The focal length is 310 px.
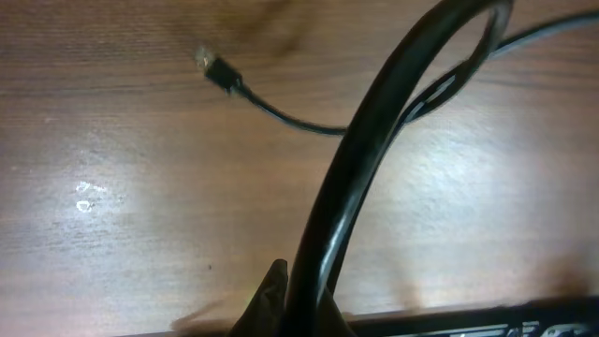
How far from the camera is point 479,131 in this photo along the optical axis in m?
0.26

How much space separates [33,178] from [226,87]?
17.2 centimetres

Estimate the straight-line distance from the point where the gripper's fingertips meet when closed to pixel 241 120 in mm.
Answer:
156

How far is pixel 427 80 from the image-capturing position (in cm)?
22.6

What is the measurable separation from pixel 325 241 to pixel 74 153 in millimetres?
241

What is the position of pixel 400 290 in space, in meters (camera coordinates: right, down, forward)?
(0.125, 0.151, 0.376)

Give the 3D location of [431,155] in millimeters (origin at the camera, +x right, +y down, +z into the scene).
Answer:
(115, -12, 265)

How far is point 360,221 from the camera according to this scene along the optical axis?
300mm

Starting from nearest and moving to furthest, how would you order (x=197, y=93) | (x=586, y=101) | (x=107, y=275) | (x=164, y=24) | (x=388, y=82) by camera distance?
(x=388, y=82), (x=164, y=24), (x=197, y=93), (x=586, y=101), (x=107, y=275)

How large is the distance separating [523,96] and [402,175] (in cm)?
11.3

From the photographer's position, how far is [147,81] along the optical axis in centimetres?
20.5

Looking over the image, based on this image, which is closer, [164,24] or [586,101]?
[164,24]

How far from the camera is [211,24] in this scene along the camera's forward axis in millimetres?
190

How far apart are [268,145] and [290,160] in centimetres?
2.3

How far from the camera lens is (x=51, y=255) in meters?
0.28

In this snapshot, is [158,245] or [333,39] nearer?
[333,39]

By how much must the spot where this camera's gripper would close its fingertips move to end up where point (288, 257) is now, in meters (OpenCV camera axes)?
(-0.011, 0.059, 0.222)

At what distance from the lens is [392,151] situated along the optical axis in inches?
10.14

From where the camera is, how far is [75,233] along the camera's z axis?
0.888 ft

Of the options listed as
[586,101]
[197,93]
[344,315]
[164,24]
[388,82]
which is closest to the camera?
[388,82]

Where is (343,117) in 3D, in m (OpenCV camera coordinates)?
(0.034, -0.040, 0.235)

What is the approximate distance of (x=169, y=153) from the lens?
237 millimetres

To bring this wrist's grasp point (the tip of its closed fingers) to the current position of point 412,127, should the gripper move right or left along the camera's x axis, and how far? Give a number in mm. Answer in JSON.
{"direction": "right", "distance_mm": 93}

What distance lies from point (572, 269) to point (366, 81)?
400mm

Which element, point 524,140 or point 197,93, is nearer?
point 197,93

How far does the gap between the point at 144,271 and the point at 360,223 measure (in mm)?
225

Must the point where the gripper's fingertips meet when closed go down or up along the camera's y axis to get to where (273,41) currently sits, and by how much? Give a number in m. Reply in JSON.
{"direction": "up", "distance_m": 0.118}
